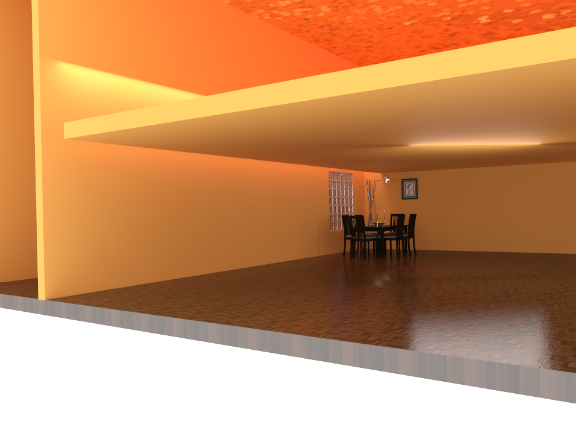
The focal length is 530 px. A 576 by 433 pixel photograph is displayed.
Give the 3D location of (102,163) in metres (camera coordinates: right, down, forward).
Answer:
(-2.25, -0.64, 6.42)

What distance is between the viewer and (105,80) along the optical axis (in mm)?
6467

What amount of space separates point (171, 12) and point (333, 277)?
4.29 metres

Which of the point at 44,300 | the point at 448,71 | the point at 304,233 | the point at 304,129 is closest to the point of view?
the point at 448,71

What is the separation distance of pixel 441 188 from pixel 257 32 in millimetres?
5134

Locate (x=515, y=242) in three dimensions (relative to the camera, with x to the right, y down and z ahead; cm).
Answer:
(449, 50, 1061)

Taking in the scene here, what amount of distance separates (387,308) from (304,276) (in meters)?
2.57

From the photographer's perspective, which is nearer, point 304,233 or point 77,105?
point 77,105

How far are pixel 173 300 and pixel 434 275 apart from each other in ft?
11.9

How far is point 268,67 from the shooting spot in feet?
30.5

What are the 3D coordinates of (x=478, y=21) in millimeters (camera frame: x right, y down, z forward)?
(3382, -3452, 9488)

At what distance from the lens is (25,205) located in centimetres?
770

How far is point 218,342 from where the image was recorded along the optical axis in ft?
14.4

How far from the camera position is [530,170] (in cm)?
1043

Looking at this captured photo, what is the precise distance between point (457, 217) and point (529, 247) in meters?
1.50

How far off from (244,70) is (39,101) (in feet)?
12.3

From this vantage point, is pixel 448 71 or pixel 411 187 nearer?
pixel 448 71

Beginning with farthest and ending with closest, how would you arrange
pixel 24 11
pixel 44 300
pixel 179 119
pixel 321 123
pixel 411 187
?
1. pixel 411 187
2. pixel 24 11
3. pixel 44 300
4. pixel 321 123
5. pixel 179 119

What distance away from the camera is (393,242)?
12.0 m

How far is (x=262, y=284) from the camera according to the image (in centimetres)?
670

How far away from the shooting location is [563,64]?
3.05 metres

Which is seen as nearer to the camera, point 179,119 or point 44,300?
point 179,119

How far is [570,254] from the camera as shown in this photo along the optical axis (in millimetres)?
9863
